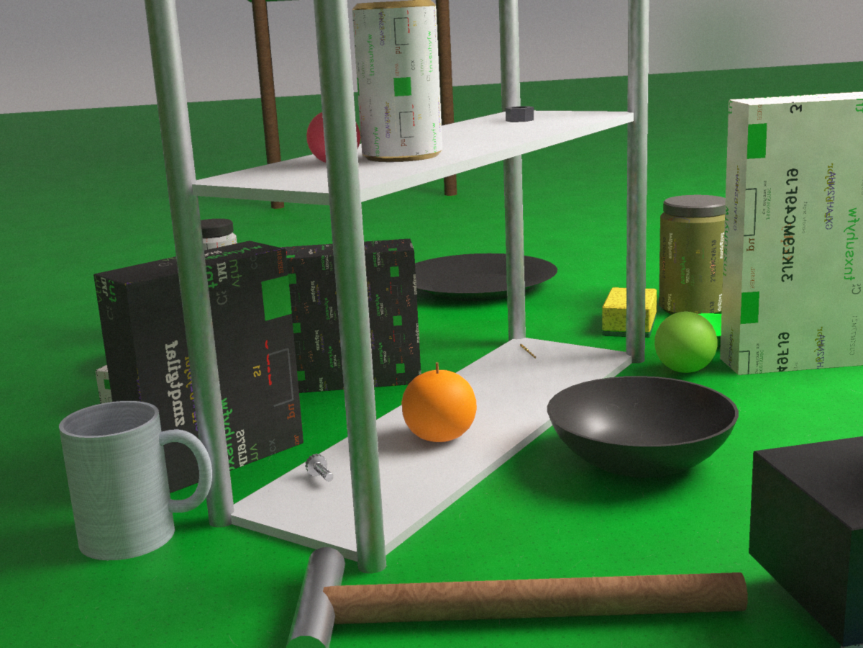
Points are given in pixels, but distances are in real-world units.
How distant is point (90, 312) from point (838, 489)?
44.69 inches

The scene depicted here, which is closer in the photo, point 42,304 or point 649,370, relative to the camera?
point 649,370

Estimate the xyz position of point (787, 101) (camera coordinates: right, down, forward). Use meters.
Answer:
(0.357, -0.223, 1.036)

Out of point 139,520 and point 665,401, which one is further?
point 665,401

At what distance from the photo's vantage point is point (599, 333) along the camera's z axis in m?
1.28

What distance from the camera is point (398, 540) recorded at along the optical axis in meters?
0.80

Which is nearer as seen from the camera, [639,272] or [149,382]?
[149,382]

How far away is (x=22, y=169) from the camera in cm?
305.4

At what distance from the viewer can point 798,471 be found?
2.190ft

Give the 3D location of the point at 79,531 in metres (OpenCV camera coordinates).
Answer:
(-0.274, 0.162, 0.804)

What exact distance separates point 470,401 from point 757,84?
4092 mm

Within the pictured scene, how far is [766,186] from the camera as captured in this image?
41.63 inches

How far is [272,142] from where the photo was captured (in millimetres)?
2183

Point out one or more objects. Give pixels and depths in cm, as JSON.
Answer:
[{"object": "can", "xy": [398, 80], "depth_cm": 79.9}, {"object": "ball", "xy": [685, 342], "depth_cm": 109.4}]

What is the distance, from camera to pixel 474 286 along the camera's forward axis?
1506mm

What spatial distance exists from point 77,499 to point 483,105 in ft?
12.10

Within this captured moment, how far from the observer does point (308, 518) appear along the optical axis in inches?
32.64

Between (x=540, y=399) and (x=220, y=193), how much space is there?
437 mm
